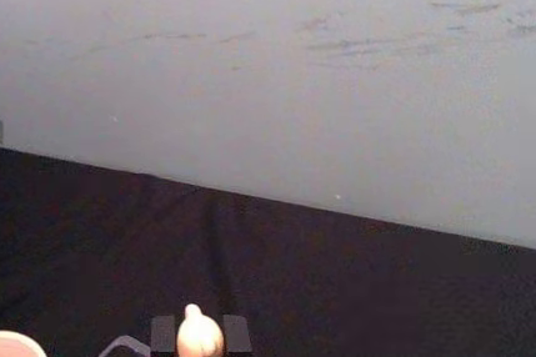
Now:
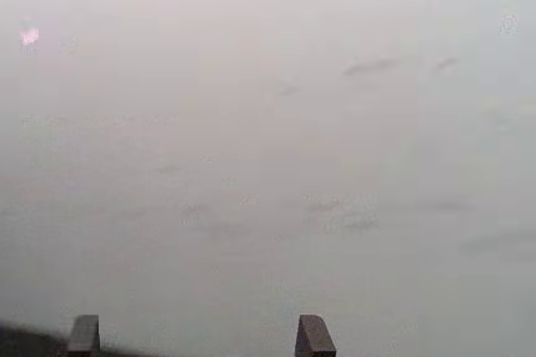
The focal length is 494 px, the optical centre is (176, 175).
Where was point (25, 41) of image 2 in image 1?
out of view
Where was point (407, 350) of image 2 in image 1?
out of view
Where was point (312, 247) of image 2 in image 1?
[458, 61]
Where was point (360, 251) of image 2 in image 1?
[523, 61]
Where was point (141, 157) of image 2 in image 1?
out of view
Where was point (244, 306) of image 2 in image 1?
[361, 137]
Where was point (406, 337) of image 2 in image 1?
out of view
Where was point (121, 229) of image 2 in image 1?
[224, 54]
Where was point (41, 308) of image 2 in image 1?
[140, 148]
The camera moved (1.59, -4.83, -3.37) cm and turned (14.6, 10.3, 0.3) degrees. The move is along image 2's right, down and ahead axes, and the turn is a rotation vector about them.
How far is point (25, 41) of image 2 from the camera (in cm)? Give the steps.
Match in image 1: out of view, so can't triangulate
Depth by eye: about 47.8 cm
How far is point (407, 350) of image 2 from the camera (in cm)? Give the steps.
Match in image 1: out of view, so can't triangulate
Depth by eye: about 39.5 cm
